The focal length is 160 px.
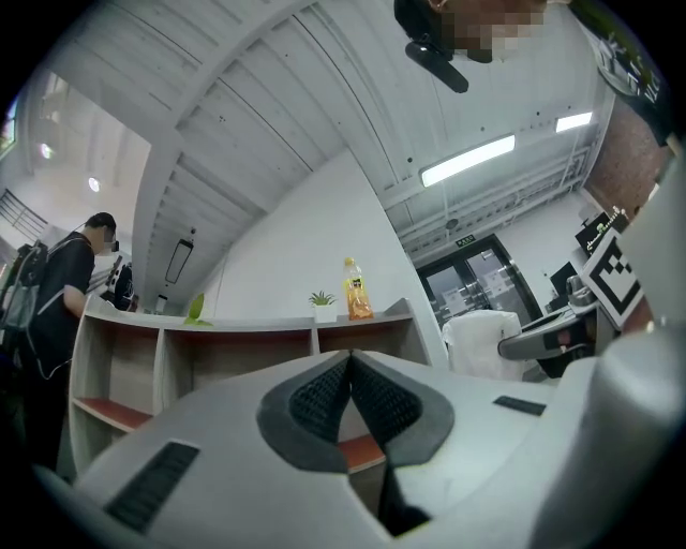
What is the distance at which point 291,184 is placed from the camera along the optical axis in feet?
5.02

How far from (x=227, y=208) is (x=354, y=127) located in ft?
5.28

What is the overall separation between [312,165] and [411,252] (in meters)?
2.32

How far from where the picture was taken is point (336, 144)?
127.2cm

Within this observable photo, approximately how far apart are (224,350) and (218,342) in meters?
0.03

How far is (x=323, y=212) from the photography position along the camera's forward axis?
3.380 feet

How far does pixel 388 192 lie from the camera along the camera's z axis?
173.2cm

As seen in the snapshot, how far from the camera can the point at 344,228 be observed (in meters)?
0.85

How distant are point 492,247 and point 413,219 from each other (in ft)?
6.12

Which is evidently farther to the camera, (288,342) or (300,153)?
(300,153)

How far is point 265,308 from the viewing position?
3.170ft

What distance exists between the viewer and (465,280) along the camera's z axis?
2588 millimetres

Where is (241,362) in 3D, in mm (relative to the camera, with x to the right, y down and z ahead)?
(-248, 217, 319)

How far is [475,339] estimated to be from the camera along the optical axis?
0.519 feet

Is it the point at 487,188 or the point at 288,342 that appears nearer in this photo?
the point at 288,342

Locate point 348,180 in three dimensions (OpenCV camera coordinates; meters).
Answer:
(0.025, -0.641, 1.038)

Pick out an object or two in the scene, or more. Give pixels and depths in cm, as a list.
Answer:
- shelf (214, 360): 29.8 cm

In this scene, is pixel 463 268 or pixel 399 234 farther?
pixel 463 268
